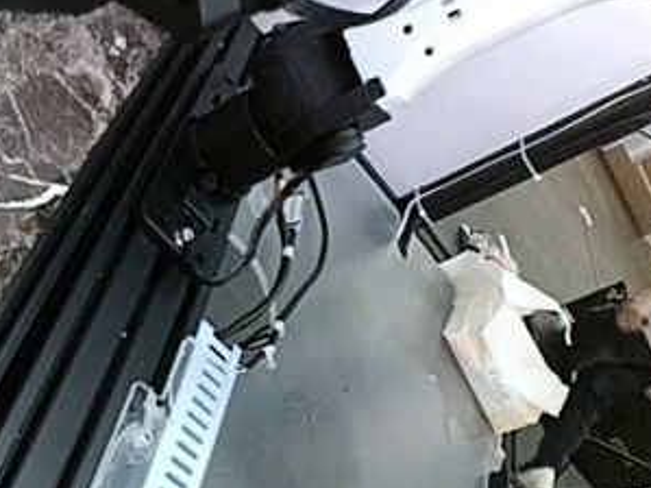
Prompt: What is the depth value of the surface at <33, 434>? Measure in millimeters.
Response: I'd say 335mm.

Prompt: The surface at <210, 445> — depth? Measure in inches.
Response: 17.2in from the camera.

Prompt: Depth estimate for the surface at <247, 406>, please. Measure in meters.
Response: That's 0.478m.

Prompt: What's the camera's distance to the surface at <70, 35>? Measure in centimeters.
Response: I'd say 46.7cm.

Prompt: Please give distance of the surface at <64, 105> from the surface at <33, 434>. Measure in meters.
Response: About 0.209m, straight-line.

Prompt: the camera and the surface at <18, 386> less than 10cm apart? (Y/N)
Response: N

